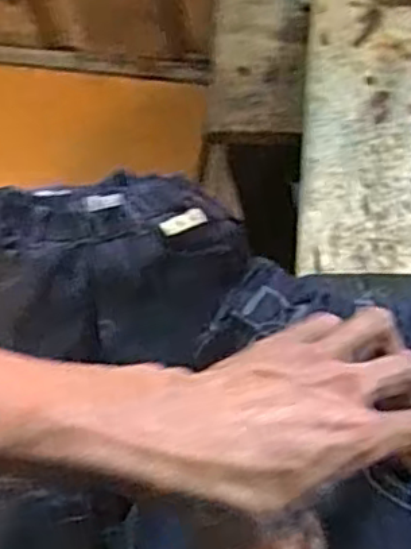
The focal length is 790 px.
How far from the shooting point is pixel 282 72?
602 mm

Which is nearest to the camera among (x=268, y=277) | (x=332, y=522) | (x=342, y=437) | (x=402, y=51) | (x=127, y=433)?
(x=127, y=433)

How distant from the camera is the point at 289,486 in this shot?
0.346m

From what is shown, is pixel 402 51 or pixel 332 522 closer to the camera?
pixel 332 522

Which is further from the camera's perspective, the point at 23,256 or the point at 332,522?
the point at 23,256

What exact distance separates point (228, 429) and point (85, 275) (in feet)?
2.310

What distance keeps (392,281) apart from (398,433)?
0.129 metres

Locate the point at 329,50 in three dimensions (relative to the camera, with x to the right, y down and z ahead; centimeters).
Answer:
(9.2, -16.7, 57.5)

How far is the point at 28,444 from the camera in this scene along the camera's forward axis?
314mm

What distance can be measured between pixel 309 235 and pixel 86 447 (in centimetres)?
24.4

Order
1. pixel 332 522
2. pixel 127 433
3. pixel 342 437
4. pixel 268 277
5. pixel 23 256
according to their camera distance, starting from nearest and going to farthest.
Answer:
pixel 127 433 → pixel 342 437 → pixel 332 522 → pixel 268 277 → pixel 23 256

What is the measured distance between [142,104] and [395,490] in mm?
1317

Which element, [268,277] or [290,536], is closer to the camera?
[290,536]

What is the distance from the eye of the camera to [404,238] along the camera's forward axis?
1.656ft

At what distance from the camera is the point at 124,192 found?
3.459ft

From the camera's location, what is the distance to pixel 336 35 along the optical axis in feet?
1.907

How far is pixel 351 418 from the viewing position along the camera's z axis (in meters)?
0.361

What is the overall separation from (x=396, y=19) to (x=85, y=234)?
0.550m

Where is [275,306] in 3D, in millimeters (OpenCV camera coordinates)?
(42, 19, 476)

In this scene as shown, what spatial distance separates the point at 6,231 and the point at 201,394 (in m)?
0.736

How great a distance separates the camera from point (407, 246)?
50.3 centimetres

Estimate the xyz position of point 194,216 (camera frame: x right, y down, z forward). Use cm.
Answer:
(-1.4, -7.6, 103.8)

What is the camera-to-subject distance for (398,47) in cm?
57.1
